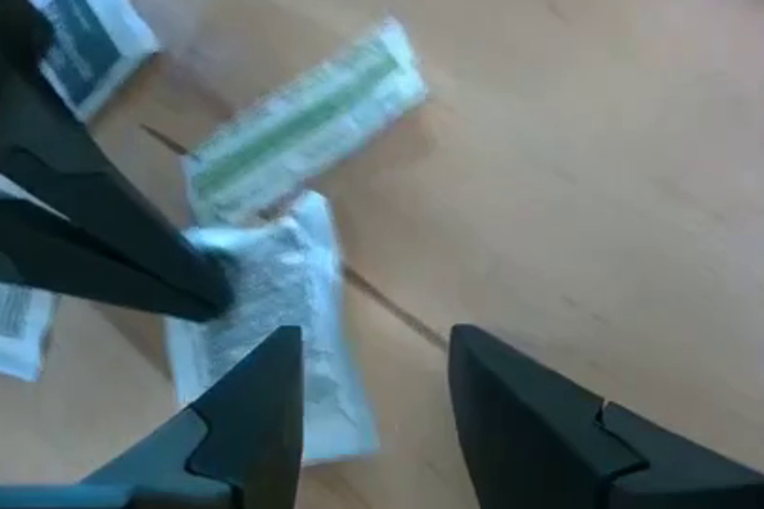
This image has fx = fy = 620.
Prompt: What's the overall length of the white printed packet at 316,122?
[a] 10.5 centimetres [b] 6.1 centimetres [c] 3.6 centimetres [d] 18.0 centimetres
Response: b

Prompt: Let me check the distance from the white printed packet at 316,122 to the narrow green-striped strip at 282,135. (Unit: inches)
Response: 0.3 inches.

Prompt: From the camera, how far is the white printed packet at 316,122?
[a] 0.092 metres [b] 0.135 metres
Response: b

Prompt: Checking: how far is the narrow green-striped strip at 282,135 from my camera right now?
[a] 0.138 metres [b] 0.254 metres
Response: a

